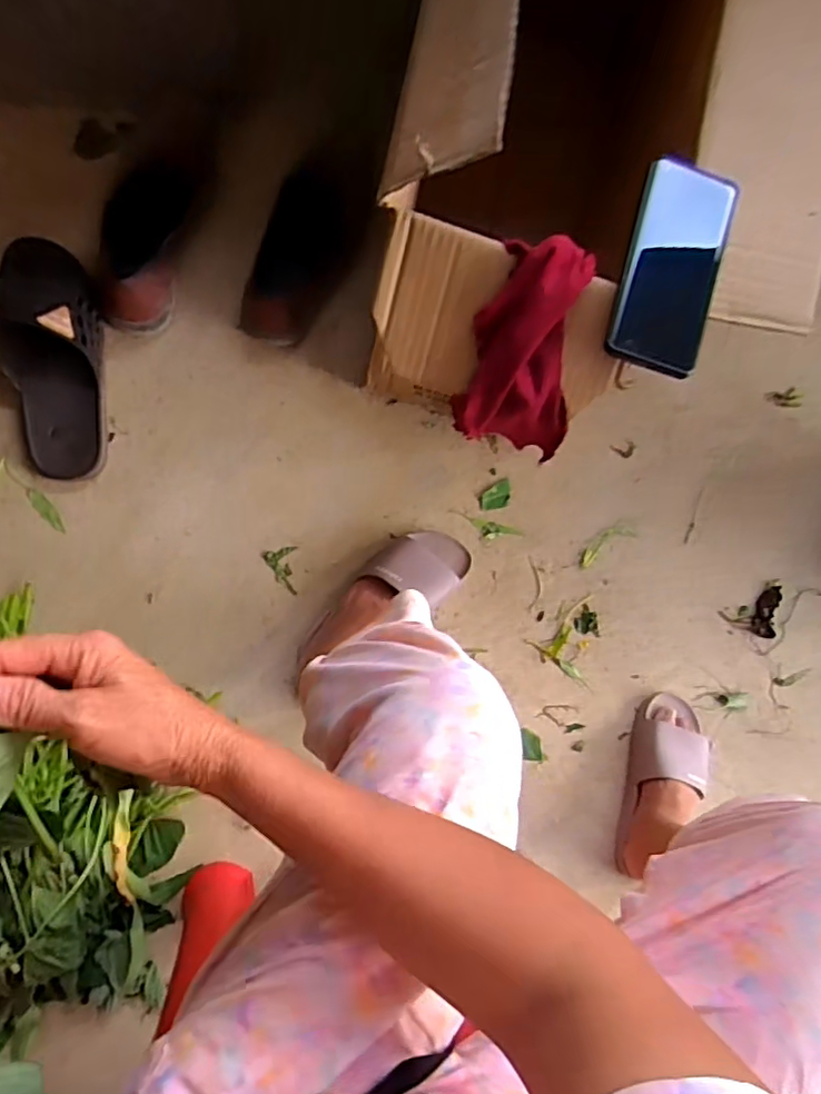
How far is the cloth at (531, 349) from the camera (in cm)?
55.4
